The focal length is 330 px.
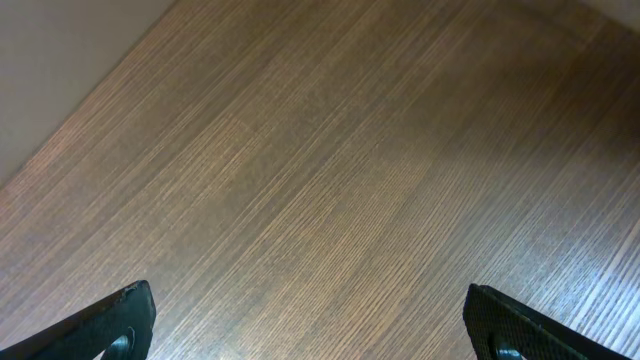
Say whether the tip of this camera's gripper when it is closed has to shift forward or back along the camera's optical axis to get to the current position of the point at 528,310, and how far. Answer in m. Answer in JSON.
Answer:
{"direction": "back", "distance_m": 0.021}

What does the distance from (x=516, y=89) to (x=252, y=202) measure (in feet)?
0.945

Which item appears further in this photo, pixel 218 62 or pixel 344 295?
pixel 218 62

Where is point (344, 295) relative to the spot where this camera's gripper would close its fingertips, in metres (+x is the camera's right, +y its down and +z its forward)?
(0.025, 0.071, 0.199)

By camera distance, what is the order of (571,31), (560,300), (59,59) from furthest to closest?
(571,31) → (59,59) → (560,300)

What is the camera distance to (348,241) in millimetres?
304

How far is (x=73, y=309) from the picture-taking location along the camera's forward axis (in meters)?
0.307

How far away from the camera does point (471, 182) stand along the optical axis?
1.010ft

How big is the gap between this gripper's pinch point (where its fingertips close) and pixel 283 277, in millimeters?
216

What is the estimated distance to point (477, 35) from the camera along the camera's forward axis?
341mm

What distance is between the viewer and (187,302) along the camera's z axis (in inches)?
11.88

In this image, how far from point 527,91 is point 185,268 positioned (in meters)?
0.380

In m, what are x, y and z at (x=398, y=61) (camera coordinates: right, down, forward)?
(0.086, -0.123, 0.340)

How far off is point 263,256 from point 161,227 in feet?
0.350

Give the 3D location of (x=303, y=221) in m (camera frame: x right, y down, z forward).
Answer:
(-0.013, 0.041, 0.311)

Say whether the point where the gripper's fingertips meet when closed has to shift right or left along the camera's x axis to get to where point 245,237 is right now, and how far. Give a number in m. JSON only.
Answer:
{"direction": "left", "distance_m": 0.068}

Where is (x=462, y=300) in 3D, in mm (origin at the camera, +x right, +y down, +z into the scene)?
(129, 108, 286)

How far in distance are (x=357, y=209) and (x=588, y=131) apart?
237mm

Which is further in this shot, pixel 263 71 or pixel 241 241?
pixel 263 71

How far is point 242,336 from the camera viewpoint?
0.959 feet

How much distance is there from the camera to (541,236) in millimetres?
293

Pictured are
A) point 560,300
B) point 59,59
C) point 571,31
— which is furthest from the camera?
point 571,31

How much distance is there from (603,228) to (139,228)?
437 mm

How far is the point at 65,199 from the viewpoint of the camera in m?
0.332

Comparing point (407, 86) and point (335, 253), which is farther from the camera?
point (407, 86)

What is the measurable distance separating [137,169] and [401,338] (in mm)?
304

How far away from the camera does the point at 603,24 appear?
334 millimetres
